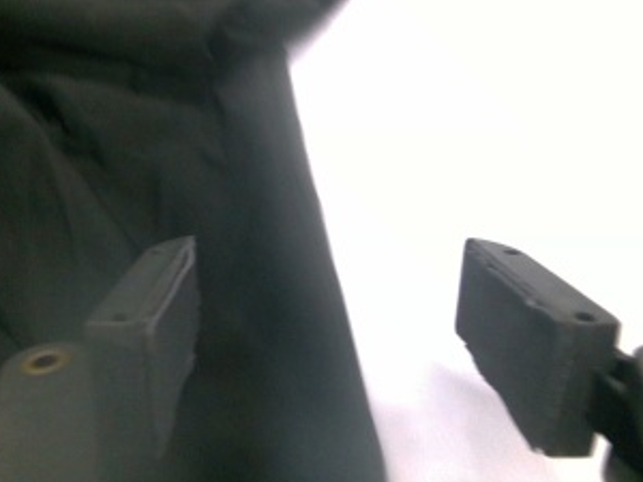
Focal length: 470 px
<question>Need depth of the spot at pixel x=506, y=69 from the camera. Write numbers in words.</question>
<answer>nineteen centimetres</answer>
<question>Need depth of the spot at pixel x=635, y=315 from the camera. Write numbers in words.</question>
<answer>fourteen centimetres</answer>
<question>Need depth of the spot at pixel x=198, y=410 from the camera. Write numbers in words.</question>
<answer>twelve centimetres</answer>
